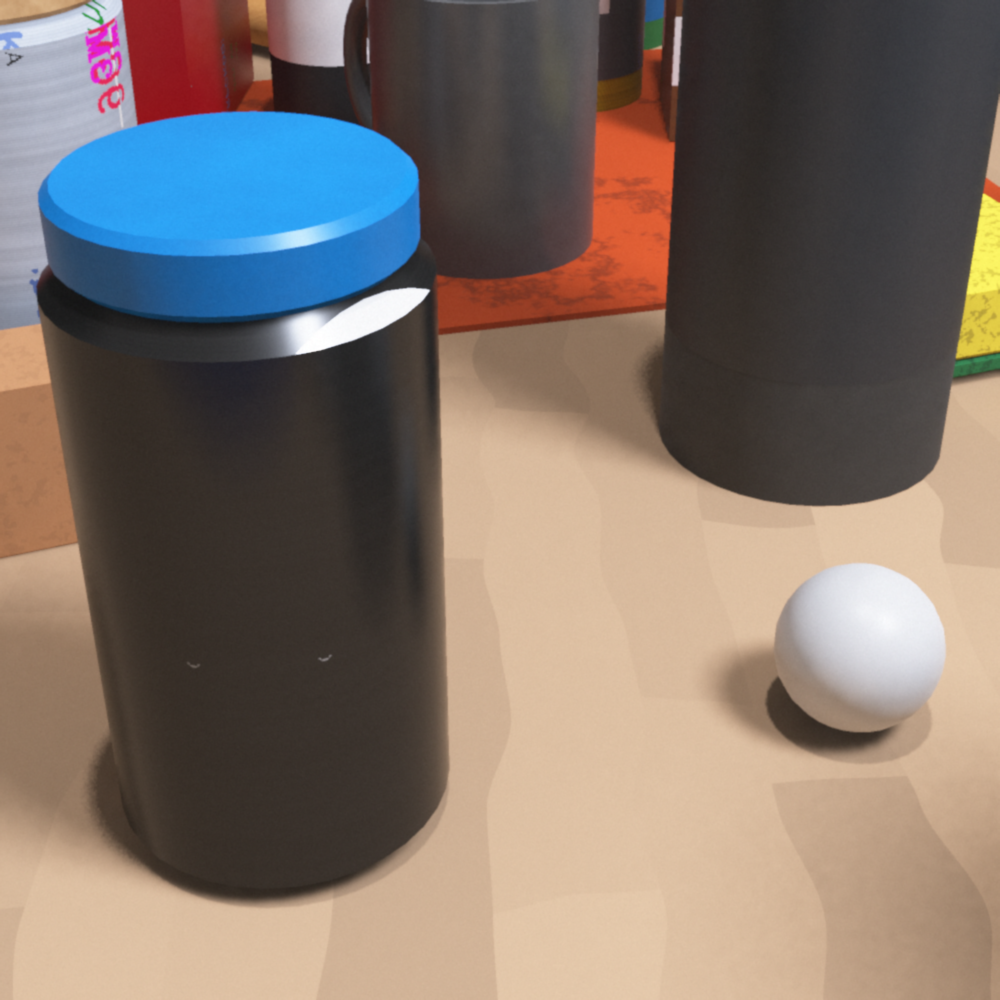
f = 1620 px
depth from camera for the ball at (x=859, y=647)
Answer in cm. Reply in plain English.
Answer:
About 37 centimetres.
Does the mug at (x=486, y=122) appear closer to the camera than the jar at (x=255, y=484) in this picture? Return a boolean.
Answer:
False
Can you measure the jar at (x=255, y=484) to the ball at (x=859, y=647) (cm)? Reply in plain English.
Answer:
Close to 15 centimetres.
Quick one: point (x=727, y=219) nearer the lens than point (x=990, y=165)? Return a boolean.
Answer:
True
distance camera point (x=377, y=749)
Answer in cm. Reply in plain English.
Answer:
33 centimetres.
Let me know the depth of point (x=345, y=54). Answer in cm. Reply in plain English.
Answer:
65 centimetres or so.
